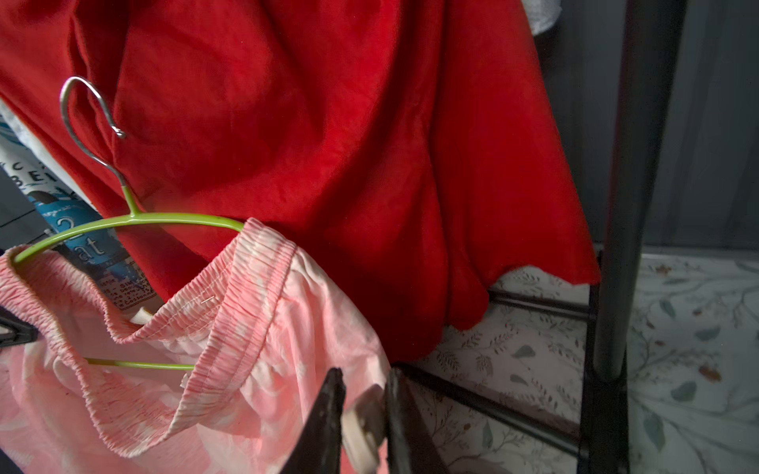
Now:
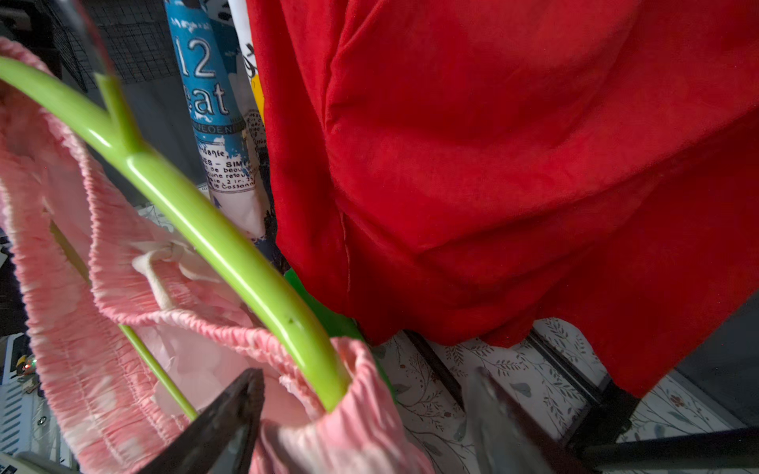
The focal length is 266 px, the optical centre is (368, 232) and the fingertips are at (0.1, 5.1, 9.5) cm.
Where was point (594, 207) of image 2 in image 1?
[390, 160]
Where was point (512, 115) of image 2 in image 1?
[261, 140]
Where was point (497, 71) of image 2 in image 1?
[221, 125]
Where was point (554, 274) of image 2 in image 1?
[430, 224]
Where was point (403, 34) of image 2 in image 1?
[142, 136]
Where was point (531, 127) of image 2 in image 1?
[287, 140]
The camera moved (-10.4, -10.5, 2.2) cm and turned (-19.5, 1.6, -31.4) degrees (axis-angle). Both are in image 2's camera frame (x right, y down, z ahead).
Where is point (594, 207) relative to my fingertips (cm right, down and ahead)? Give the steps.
In image 1: (390, 160)
Lens distortion: small
Corrected for the turn = (390, 160) rotated by (19.5, -1.6, 31.4) degrees = (452, 79)
Parallax in x = 452 - 594 = -142 px
Pixels from centre = 452 - 368 = 84 px
Depth = (focal length * move right - pixels from centre * move ahead) / parallax = (266 * (-10.4) - 84 * 2.2) / (-142) = (-2766.4 - 184.8) / (-142) = -2951.2 / (-142) = 20.8 cm
Right of the camera ~ 17.8 cm
Down from the camera ~ -1.8 cm
From the fingertips = (right, down, depth) - fingertips = (17.8, -1.8, 20.8) - (0.1, 5.1, 9.5) = (17.7, -6.9, 11.3) cm
Is that point where the fingertips would close? no
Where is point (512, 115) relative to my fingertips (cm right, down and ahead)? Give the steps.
In image 1: (261, 140)
Lens distortion: small
Corrected for the turn = (261, 140) rotated by (19.5, -1.6, 31.4) degrees = (334, -39)
Parallax in x = 334 - 512 = -178 px
Pixels from centre = 334 - 368 = -34 px
Depth = (focal length * move right - pixels from centre * move ahead) / parallax = (266 * (-10.4) - (-34) * 2.2) / (-178) = (-2766.4 - (-74.8)) / (-178) = -2691.6 / (-178) = 15.1 cm
Right of the camera ~ 8.2 cm
Down from the camera ~ -6.3 cm
From the fingertips = (right, down, depth) - fingertips = (8.2, -6.3, 15.1) - (0.1, 5.1, 9.5) = (8.1, -11.4, 5.6) cm
Is that point where the fingertips would close? no
